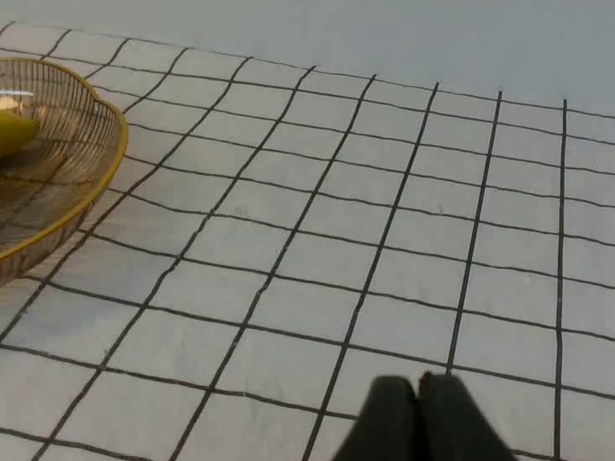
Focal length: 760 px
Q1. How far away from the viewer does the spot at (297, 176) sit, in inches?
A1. 19

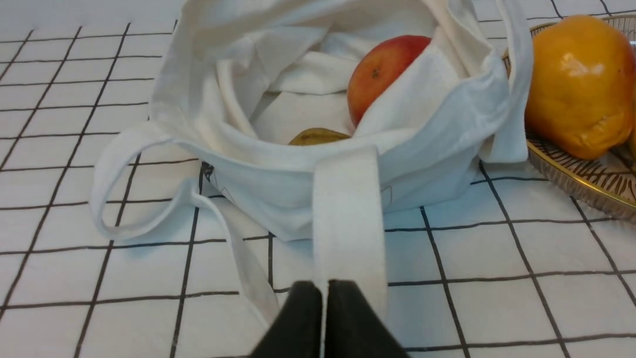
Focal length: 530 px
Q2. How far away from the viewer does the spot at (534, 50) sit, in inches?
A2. 14

